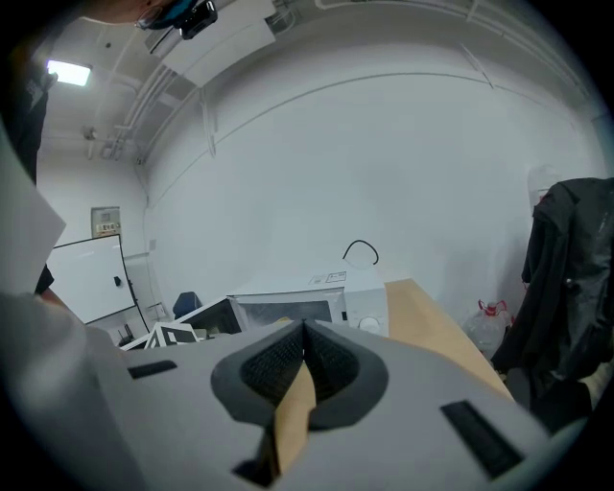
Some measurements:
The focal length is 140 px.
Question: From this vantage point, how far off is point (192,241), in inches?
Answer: Roughly 46.4 inches.

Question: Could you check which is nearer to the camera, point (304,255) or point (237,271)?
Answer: Point (304,255).

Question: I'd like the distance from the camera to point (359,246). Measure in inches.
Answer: Roughly 31.3 inches.

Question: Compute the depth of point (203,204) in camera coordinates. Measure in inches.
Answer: Roughly 42.5 inches.

